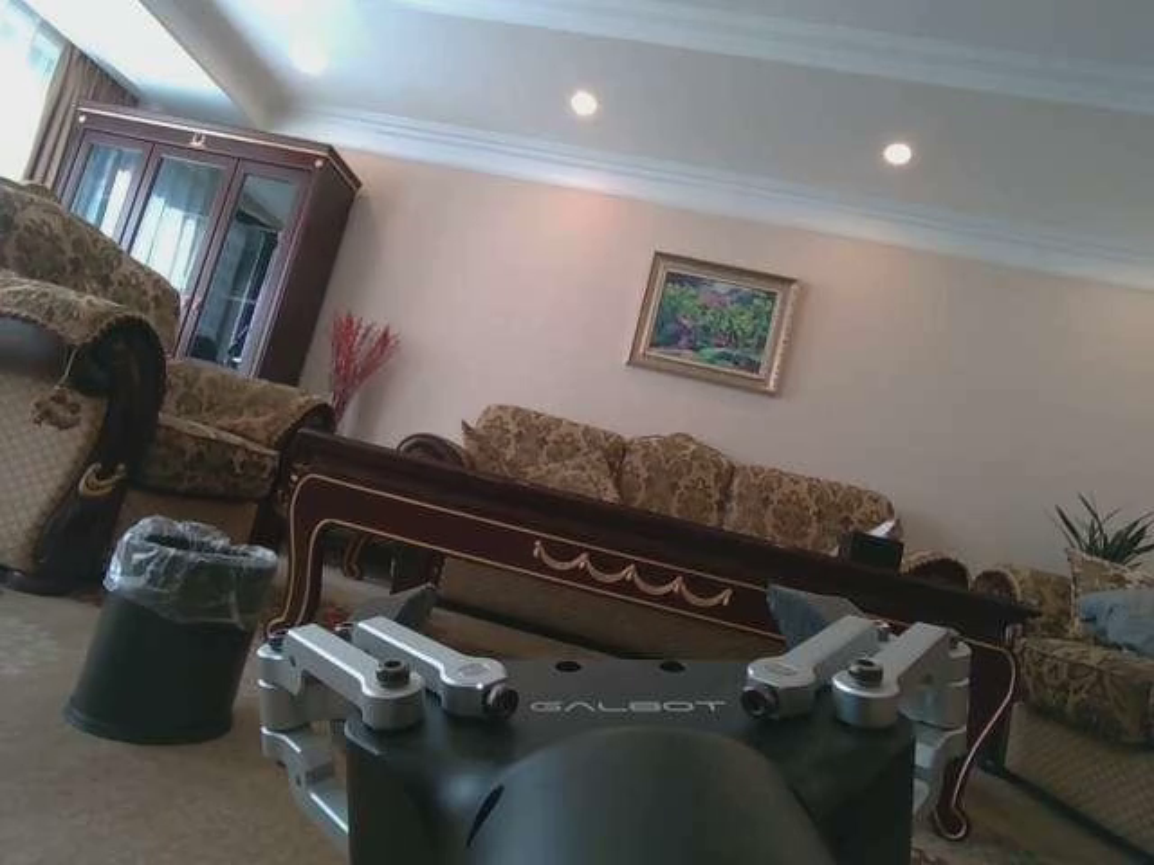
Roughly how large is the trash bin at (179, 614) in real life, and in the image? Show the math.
Actual size ≈ 35.7 cm
Endpoints: (140, 742), (206, 527)
Size in the image = sqrt((206 - 140)^2 + (742 - 527)^2) = 225 px
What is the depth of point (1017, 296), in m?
3.656
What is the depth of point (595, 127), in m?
3.797
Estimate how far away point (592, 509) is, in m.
1.598
